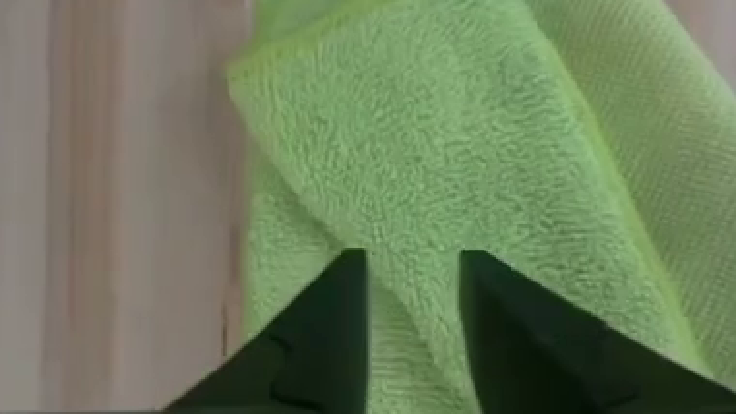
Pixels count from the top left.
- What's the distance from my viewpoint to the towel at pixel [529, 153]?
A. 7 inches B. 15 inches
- A
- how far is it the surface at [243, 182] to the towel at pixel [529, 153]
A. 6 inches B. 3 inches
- B
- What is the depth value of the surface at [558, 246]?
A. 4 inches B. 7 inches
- B
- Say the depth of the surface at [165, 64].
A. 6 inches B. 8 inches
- B
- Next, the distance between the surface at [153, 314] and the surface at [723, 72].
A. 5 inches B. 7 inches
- B
